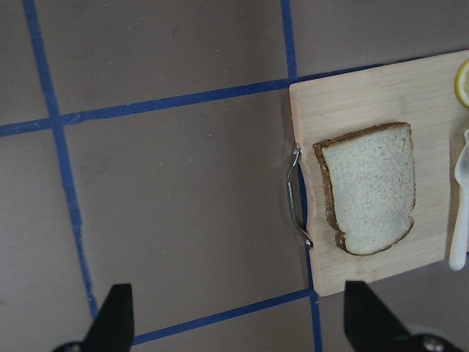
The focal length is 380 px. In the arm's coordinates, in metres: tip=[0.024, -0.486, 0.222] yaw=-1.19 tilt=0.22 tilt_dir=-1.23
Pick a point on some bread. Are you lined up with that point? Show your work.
Bread: at (367, 164)
Going straight down, the gripper lands at: (170, 187)
Offset right in the picture ~ 0.205 m
Offset up in the picture ~ 0.014 m
Picture right, in the arm's axes = (cos(yaw), sin(yaw)) = (cos(-1.19), sin(-1.19)) = (0.372, -0.928)
Picture up, in the arm's axes = (-sin(yaw), cos(yaw)) = (0.928, 0.372)
Move = offset right * picture right + offset up * picture up = 0.205 * (0.372, -0.928) + 0.014 * (0.928, 0.372) = (0.089, -0.185) m
Target = tip + move = (0.024, -0.486) + (0.089, -0.185) = (0.113, -0.671) m
Distance to move = sqrt(0.089**2 + (-0.185)**2) = 0.205 m
Lined up (within 0.02 m)? 0.205 >= 0.02, so no
